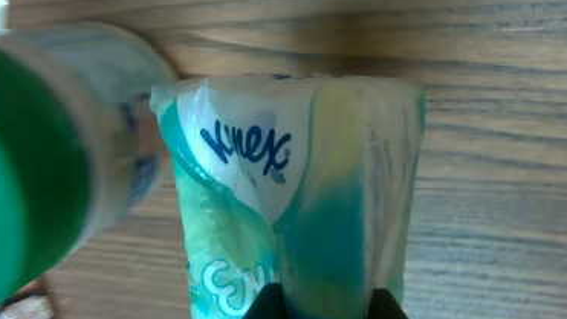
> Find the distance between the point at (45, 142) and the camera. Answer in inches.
Roughly 4.7 in.
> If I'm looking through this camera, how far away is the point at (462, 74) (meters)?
The camera is 0.157 m from the point at (462, 74).
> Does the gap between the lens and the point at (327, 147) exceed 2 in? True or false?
true
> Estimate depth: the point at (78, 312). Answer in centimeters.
23.8 cm.
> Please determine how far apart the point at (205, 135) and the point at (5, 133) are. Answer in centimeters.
They're about 5.0 cm apart.
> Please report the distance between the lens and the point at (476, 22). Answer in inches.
Roughly 5.9 in from the viewpoint.
